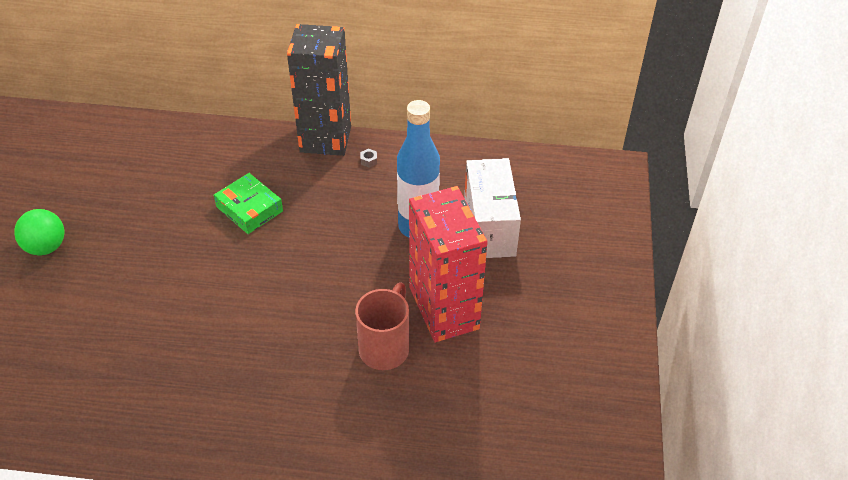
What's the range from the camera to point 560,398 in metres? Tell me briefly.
Depth: 1.21 m.

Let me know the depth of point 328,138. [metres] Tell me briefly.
Depth: 1.48 m.

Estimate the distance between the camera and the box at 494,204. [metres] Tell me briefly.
Approximately 1.32 m.

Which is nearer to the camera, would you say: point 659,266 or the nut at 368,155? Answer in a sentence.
Pretty sure it's the nut at 368,155.

